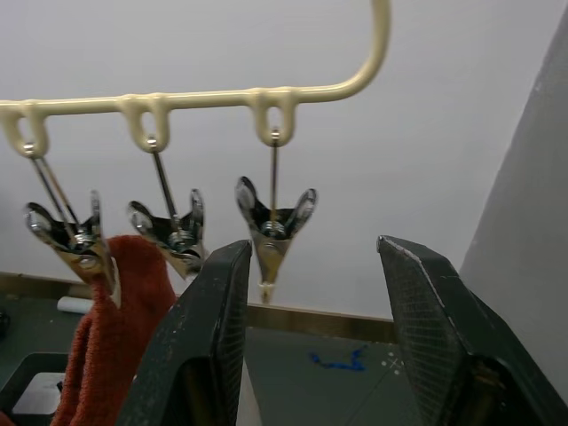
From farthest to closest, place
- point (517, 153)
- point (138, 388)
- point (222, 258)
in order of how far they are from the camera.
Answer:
point (517, 153) > point (222, 258) > point (138, 388)

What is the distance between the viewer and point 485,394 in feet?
0.20

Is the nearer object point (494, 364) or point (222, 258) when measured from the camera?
point (494, 364)

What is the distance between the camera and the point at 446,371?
6.4 centimetres

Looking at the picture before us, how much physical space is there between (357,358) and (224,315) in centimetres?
100.6

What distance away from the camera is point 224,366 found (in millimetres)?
65

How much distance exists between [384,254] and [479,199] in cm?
85.1

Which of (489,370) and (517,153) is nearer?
(489,370)

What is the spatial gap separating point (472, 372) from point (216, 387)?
0.151 ft

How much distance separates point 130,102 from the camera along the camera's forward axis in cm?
17.6

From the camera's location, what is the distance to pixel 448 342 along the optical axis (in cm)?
6.4

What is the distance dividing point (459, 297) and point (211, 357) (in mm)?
50

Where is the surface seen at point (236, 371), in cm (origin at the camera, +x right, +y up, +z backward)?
(-1.0, -3.6, -7.6)

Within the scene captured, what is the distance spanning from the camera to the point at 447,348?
0.211 feet

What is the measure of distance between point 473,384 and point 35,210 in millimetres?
227

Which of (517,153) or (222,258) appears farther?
(517,153)

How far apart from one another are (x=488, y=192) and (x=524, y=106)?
0.660 feet

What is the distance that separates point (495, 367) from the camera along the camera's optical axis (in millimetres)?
59

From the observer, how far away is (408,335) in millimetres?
83

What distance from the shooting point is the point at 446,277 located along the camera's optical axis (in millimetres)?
75

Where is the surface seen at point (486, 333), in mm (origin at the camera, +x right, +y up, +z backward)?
(38, -23, -63)

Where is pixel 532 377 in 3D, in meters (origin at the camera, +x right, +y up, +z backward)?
(0.042, -0.028, -0.057)

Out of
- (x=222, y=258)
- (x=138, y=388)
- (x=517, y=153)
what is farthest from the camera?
(x=517, y=153)
